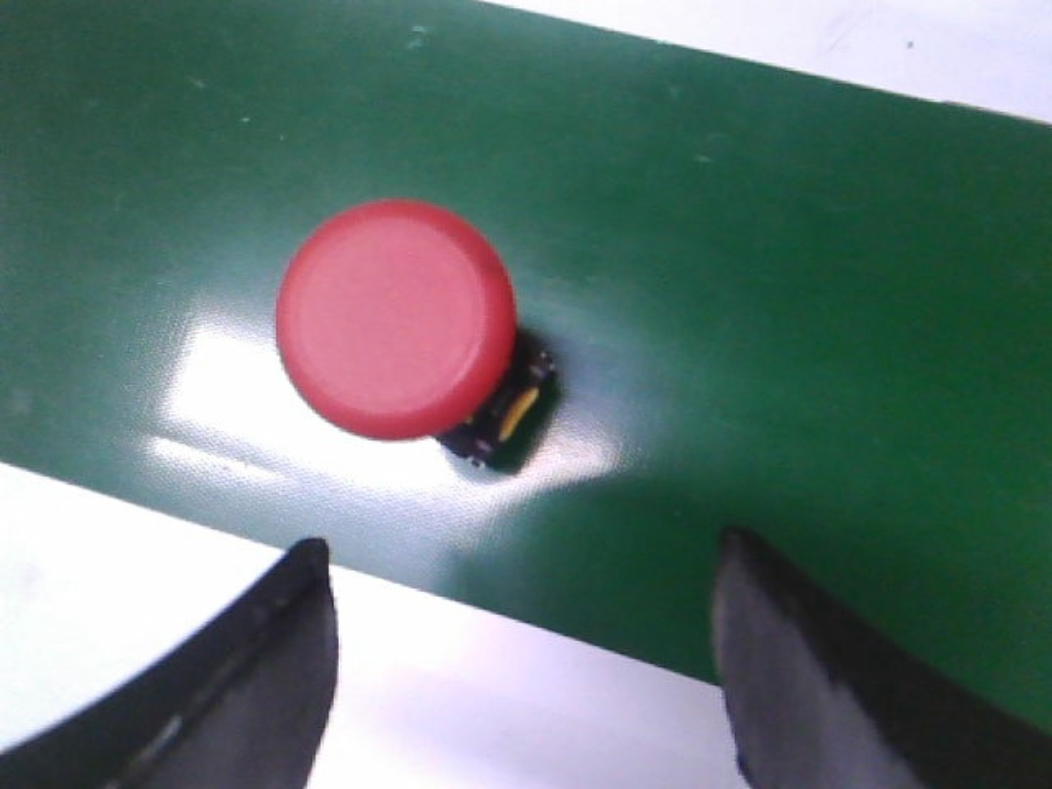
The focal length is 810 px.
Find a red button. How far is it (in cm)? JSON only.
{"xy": [396, 303], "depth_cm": 12.0}
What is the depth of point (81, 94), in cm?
21.8
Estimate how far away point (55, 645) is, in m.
0.268
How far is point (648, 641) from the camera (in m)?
0.188
